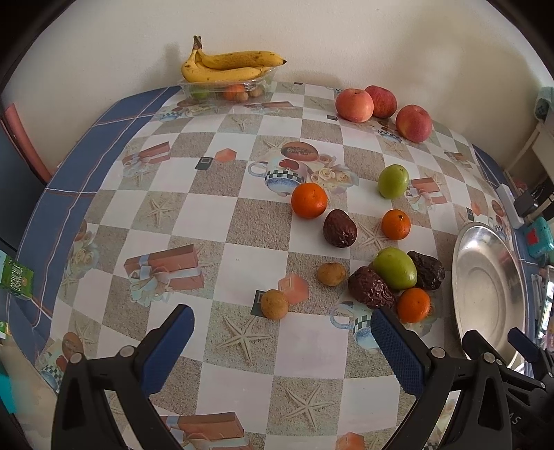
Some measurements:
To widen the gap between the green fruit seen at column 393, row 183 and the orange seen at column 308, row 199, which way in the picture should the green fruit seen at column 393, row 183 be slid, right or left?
Right
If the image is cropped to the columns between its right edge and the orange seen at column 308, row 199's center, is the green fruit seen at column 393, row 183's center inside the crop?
Yes
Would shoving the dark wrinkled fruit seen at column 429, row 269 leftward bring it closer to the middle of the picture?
Yes
